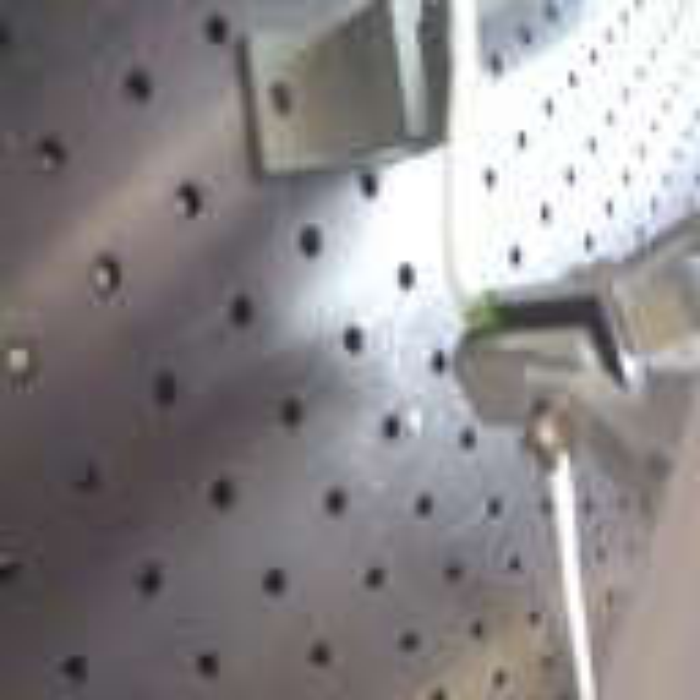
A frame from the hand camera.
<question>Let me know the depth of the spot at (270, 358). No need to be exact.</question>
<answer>15cm</answer>
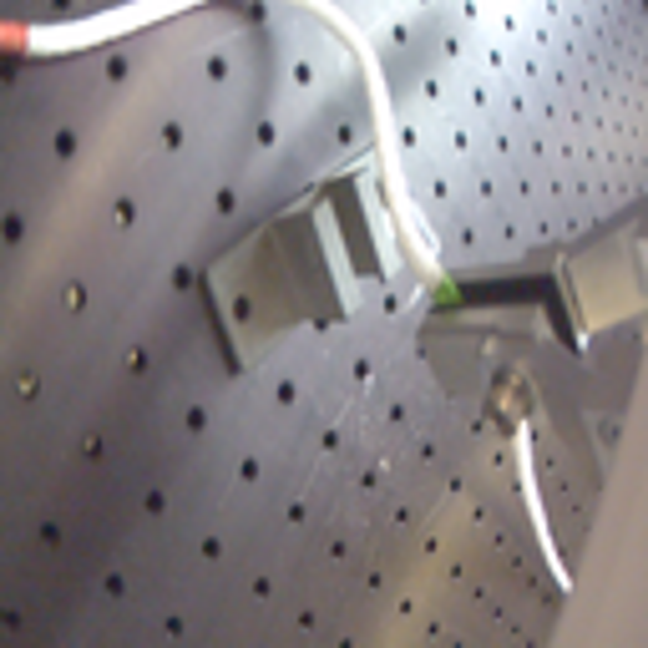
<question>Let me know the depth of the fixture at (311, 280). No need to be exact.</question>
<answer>17cm</answer>
